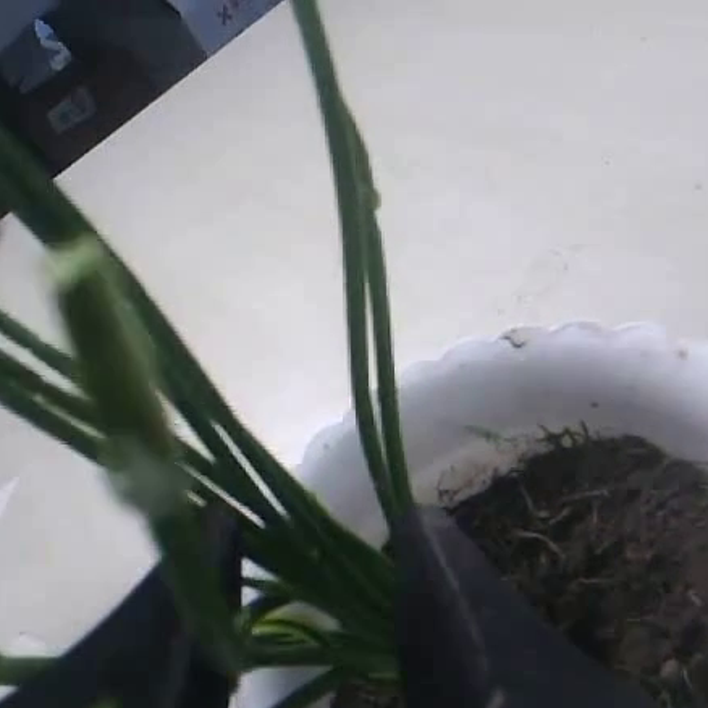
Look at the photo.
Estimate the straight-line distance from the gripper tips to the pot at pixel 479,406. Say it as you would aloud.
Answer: Two inches
